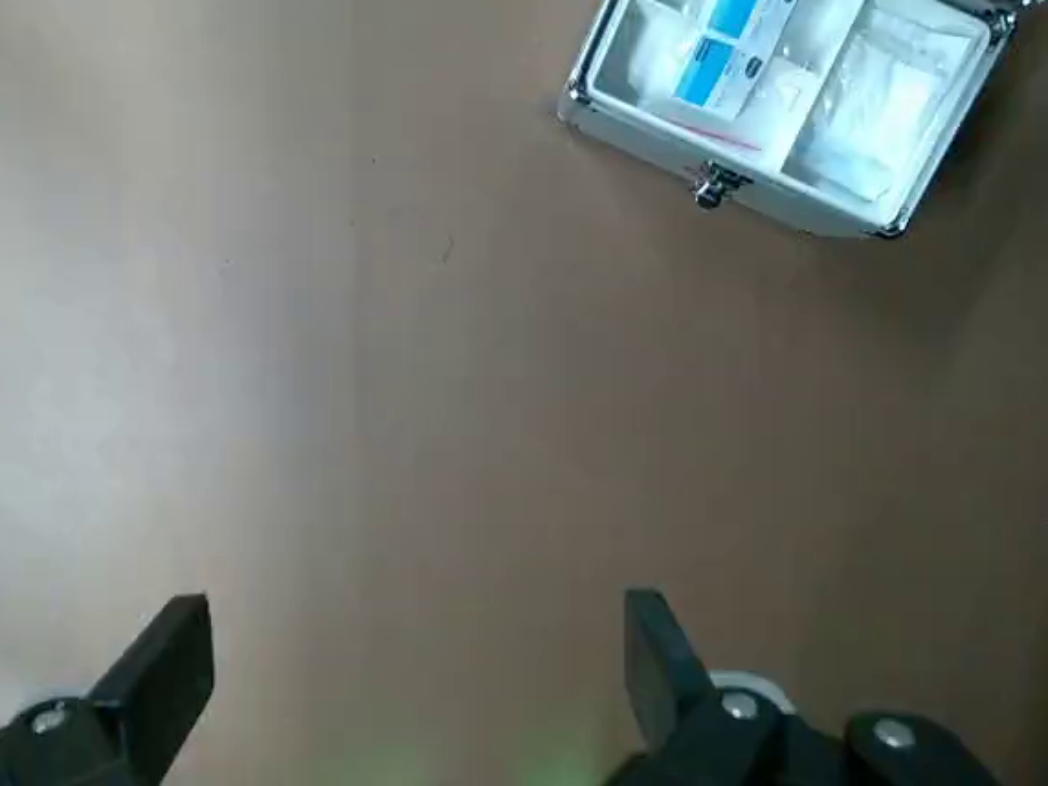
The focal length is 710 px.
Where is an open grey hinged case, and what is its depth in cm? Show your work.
Location: (791, 72)
Opposite edges: (571, 72), (990, 72)
Apparent span = 990 − 571 = 419 px
True span ≈ 27.8 cm
Depth = focal length × true span ÷ apparent span = 710 × 27.8 ÷ 419 = 47.1 cm
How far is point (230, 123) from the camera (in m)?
0.602
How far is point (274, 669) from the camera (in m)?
0.686
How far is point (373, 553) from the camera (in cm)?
66.1
